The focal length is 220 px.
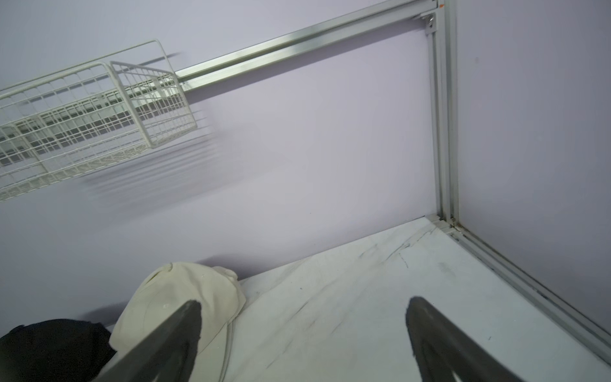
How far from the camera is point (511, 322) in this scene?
29.0 cm

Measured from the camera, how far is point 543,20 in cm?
24.7

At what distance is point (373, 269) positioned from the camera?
0.419 meters

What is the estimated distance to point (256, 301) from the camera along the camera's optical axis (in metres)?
0.432

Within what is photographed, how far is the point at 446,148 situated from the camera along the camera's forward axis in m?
0.440

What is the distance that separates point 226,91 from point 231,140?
0.079 metres

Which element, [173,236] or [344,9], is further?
[173,236]

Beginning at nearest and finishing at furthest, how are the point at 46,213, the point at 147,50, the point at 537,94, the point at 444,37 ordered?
the point at 537,94 → the point at 147,50 → the point at 444,37 → the point at 46,213

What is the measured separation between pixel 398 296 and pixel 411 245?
118 millimetres

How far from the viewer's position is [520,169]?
0.327m

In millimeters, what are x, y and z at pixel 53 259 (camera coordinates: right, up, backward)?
(-524, -132, -446)

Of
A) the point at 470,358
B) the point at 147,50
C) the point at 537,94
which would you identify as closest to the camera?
the point at 470,358

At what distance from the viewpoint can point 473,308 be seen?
31.5 cm

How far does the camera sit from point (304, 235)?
506mm

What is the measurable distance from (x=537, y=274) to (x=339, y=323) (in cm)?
31.7

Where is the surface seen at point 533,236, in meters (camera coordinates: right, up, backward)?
(0.346, -0.064, -0.338)

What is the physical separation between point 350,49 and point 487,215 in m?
0.380

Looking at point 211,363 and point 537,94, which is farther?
point 211,363

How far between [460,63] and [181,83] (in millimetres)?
462

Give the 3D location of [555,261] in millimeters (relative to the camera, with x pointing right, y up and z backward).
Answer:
(354, -93, -317)

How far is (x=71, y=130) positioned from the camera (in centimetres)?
33.8

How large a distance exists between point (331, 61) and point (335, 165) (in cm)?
18.0
